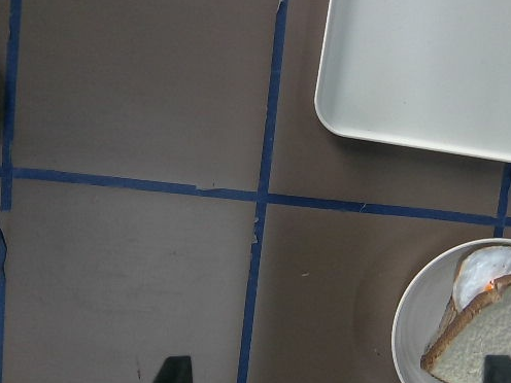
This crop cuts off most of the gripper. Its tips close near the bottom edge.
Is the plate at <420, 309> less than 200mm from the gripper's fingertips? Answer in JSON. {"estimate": false}
